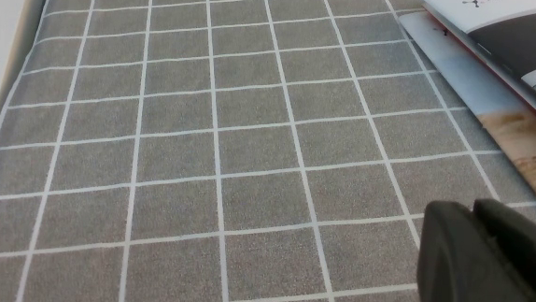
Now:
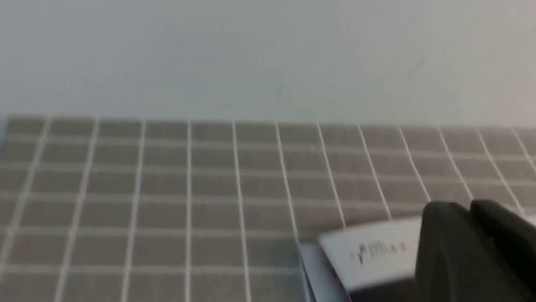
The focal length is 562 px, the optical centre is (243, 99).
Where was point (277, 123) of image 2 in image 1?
out of view
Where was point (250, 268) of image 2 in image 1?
[346, 42]
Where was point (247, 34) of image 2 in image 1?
out of view
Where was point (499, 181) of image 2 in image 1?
out of view
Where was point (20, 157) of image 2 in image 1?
out of view
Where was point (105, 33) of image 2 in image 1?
out of view
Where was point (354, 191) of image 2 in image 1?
out of view
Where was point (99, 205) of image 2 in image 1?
[171, 12]
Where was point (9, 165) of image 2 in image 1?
out of view
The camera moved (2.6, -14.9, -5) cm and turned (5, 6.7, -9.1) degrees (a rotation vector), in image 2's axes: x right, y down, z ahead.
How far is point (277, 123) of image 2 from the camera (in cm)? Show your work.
Match in image 1: out of view, so can't triangulate
Depth ~ 69.7 cm
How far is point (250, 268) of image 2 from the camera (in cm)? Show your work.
Match in image 1: (346, 42)
Lens distortion: small
Without the rotation = (346, 42) rotated by (-5, -6.7, 9.1) degrees = (283, 103)
Parallax in y = 103 - 268 = -165 px
Pixels from centre = 103 - 99 = 4 px
Depth = (focal length * move down - pixels from centre * move ahead) / parallax = (562 * (-14.9) - 4 * (-5)) / (-165) = (-8373.8 - (-20)) / (-165) = -8353.8 / (-165) = 50.6 cm
